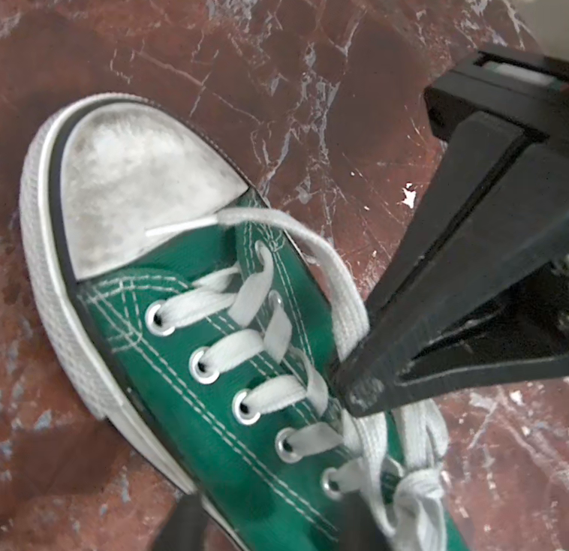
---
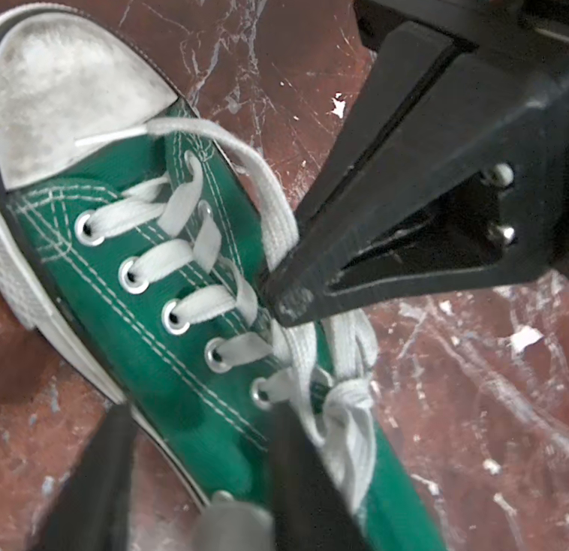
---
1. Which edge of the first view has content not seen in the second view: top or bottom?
Top
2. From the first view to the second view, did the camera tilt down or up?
Down
